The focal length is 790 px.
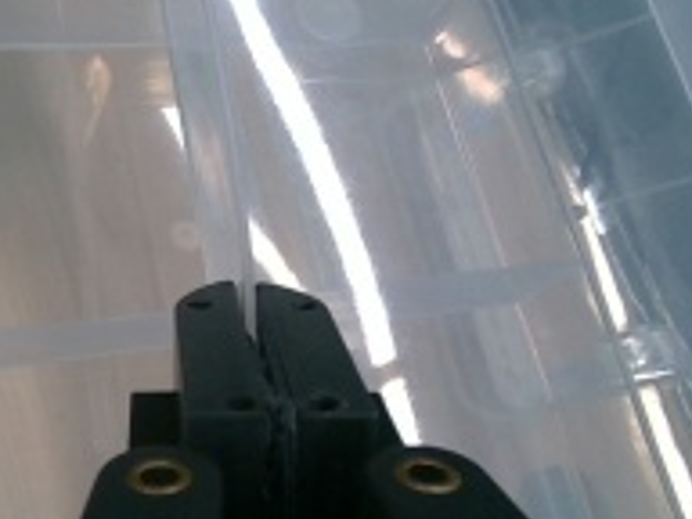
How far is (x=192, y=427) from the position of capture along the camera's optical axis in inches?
3.05

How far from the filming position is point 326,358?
3.64 inches

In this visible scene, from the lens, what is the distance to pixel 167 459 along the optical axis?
0.07 metres

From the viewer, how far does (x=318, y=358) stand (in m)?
0.09

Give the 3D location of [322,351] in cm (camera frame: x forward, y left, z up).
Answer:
(9.4, 0.3, -1.1)

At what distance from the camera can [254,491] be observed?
0.08 meters

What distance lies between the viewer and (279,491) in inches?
3.19

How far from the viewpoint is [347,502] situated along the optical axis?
0.265 feet

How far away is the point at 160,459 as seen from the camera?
0.07 meters

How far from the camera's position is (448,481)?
0.07 metres
